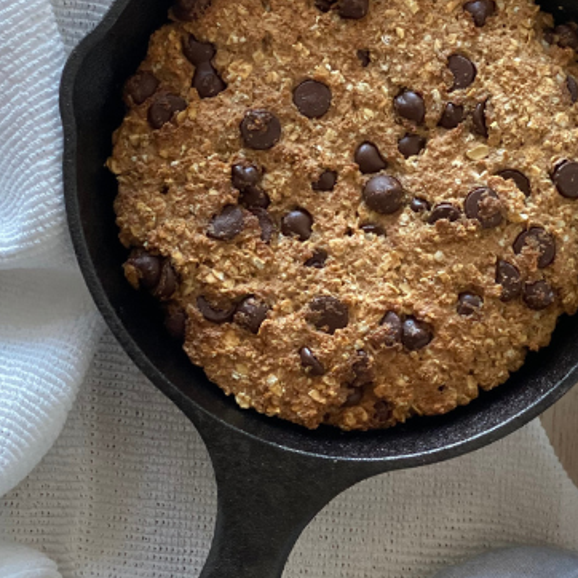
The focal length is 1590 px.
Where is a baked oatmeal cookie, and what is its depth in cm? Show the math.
Pixel: (366, 176)
Edge pixels: (184, 344), (538, 8)
Span in pixels = sqrt((538 - 184)^2 + (344 - 8)^2) = 488 px
Physical span: about 13.2 cm
Distance from the camera = focal length * physical span / span in pixels = 1590 * 13.2 / 488 = 43.0 cm
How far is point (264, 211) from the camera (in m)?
0.430
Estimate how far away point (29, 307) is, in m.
0.450
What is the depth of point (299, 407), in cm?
42.8
